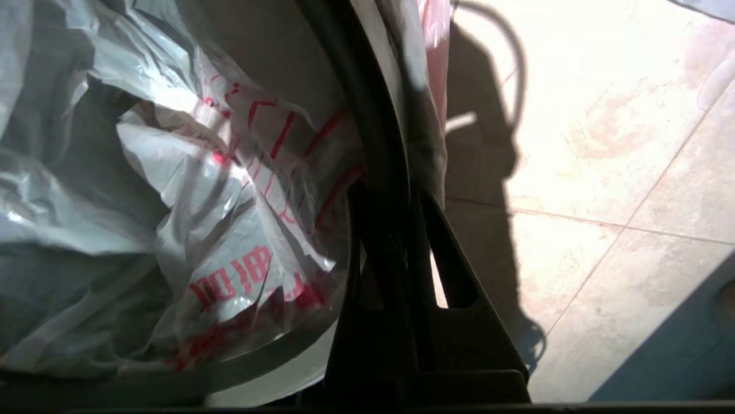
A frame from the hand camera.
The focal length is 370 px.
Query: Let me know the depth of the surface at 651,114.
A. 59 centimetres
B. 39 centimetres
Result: B. 39 centimetres
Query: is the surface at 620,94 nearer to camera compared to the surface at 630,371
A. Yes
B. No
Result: A. Yes
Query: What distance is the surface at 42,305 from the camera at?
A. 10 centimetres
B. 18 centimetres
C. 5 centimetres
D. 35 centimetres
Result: B. 18 centimetres
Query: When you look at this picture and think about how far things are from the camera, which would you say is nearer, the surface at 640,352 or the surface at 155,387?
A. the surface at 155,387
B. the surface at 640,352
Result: A. the surface at 155,387
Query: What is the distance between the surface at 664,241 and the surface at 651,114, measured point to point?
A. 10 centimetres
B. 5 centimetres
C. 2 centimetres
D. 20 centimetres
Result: D. 20 centimetres
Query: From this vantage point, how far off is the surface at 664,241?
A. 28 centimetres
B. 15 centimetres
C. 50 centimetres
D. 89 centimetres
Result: C. 50 centimetres
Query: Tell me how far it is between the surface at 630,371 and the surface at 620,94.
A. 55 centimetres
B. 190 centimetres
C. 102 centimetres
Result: A. 55 centimetres
